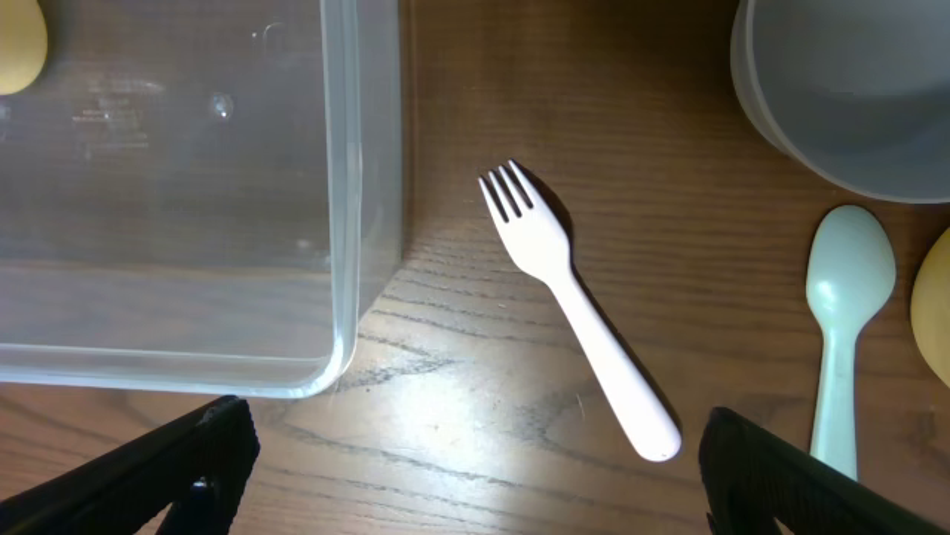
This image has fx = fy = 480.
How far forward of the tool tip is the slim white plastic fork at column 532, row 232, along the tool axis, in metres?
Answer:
0.128
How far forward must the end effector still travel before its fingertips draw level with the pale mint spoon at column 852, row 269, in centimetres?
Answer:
10.9
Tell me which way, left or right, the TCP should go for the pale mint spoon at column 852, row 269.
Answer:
right
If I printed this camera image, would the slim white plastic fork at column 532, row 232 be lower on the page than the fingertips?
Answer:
no
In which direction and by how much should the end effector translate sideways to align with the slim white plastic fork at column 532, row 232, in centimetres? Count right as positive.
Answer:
+2.6
